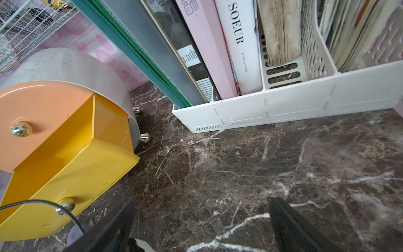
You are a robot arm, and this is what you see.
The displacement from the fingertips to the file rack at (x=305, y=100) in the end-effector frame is 15 cm right, 3 cm up and 14 cm forward.
